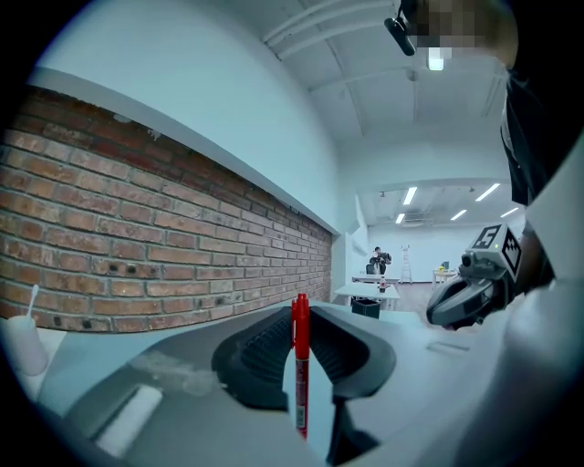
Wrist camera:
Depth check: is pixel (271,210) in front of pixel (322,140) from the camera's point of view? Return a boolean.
true
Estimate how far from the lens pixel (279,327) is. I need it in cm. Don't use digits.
nine centimetres
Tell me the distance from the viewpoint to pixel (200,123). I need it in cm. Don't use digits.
thirty-three centimetres
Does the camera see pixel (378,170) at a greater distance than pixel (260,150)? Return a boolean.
true
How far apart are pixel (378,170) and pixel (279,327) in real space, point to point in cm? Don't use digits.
two hundred twenty-four centimetres
